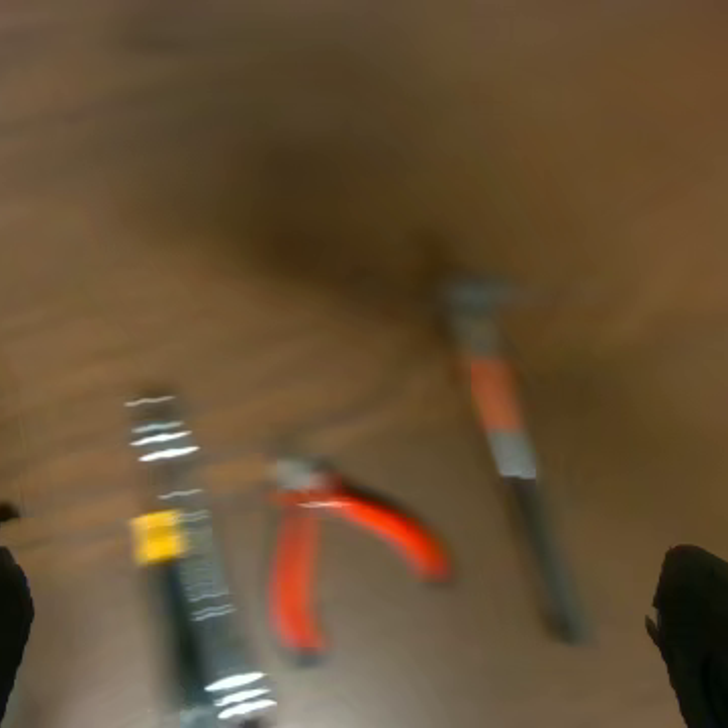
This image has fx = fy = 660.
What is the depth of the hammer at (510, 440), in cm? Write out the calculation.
Actual size ≈ 18.5 cm
Edges: (470, 278), (559, 637)
Size in pixels = √((559 - 470)² + (637 - 278)²) = 370 px
Distance from the camera = focal length × actual size / size in pixels = 660 × 18.5 / 370 = 33.0 cm
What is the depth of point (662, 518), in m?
0.330
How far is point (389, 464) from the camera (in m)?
0.330
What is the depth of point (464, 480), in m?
0.330
